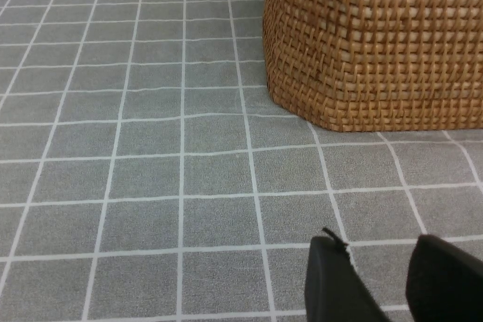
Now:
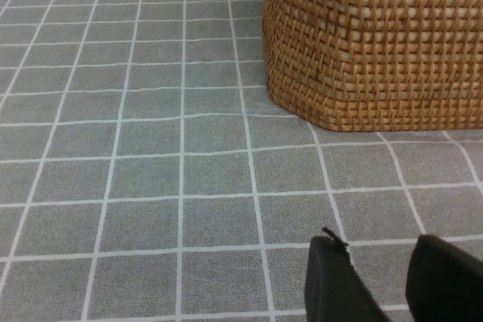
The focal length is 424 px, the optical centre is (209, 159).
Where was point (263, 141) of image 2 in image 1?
[264, 141]
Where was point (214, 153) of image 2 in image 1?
[214, 152]
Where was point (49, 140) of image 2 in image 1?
[49, 140]
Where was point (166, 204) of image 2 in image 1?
[166, 204]
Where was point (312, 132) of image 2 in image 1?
[312, 132]
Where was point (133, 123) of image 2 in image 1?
[133, 123]
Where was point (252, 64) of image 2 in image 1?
[252, 64]
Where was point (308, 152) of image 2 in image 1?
[309, 152]
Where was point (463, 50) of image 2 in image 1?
[463, 50]
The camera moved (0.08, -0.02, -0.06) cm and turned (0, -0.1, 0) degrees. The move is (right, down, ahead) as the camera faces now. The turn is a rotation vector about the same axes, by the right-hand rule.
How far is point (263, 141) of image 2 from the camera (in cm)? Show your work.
Match in image 1: (264, 141)
Lens distortion: small
Corrected for the turn = (264, 141) rotated by (0, 0.1, 0) degrees = (265, 141)
Disparity in x = 265 - 263 = 2 px, too small to triangulate
Depth ≈ 31.9 cm
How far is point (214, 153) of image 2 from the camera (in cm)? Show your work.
Match in image 1: (214, 152)
Lens distortion: small
Corrected for the turn = (214, 152) rotated by (0, 0.1, 0) degrees = (215, 152)
Disparity in x = 215 - 214 = 1 px, too small to triangulate
Depth ≈ 31.1 cm
